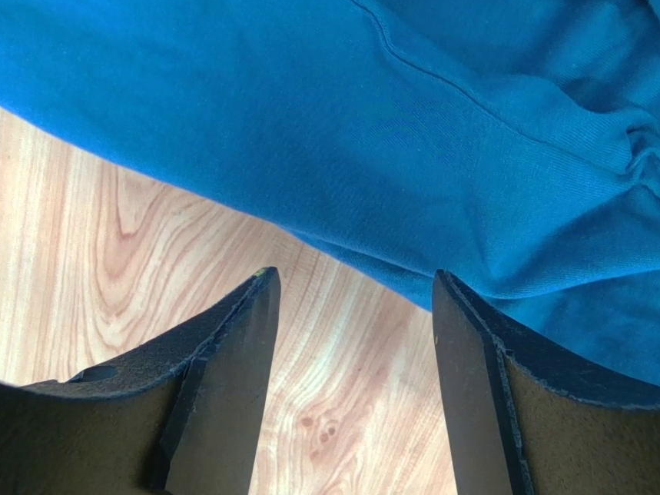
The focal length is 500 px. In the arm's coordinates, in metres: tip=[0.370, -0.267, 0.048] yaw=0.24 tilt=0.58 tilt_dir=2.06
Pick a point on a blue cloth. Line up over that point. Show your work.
Blue cloth: at (533, 115)
Spot straight below the gripper: (366, 259)
Offset right in the image ≈ 0.047 m
Offset up in the image ≈ 0.050 m
Image right, in the arm's axes = (cos(yaw), sin(yaw)) = (cos(0.24), sin(0.24)) = (0.971, 0.238)
Image up, in the arm's axes = (-sin(yaw), cos(yaw)) = (-0.238, 0.971)
Move = offset right × image right + offset up × image up = 0.047 × (0.971, 0.238) + 0.050 × (-0.238, 0.971) = (0.034, 0.060) m
Goal = tip + move = (0.370, -0.267) + (0.034, 0.060) = (0.404, -0.207) m
Length of the move = √(0.034² + 0.060²) = 0.069 m
Lined up already (within 0.02 m)? 0.069 ≥ 0.02, so no
